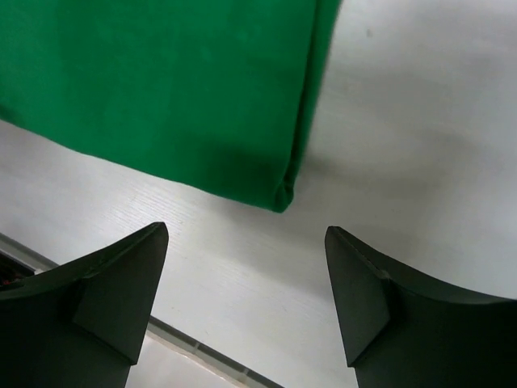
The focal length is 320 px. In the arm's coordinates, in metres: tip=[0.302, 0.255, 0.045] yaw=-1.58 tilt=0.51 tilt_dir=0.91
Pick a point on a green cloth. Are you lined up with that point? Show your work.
Green cloth: pixel (191, 92)
Going straight down, the gripper lands at: (271, 199)
Gap right in the picture ~ -0.028 m
Gap up in the picture ~ 0.061 m
Picture right, in the arm's axes = (cos(yaw), sin(yaw)) = (cos(-1.58), sin(-1.58)) = (-0.009, -1.000)
Picture up, in the arm's axes = (-sin(yaw), cos(yaw)) = (1.000, -0.009)
Move = gap right * picture right + gap up * picture up = -0.028 * (-0.009, -1.000) + 0.061 * (1.000, -0.009) = (0.061, 0.027) m
New position = tip + move = (0.302, 0.255) + (0.061, 0.027) = (0.363, 0.282) m
Distance to move = sqrt(0.061**2 + 0.027**2) = 0.067 m
Lined up (within 0.02 m)? 0.067 >= 0.02, so no
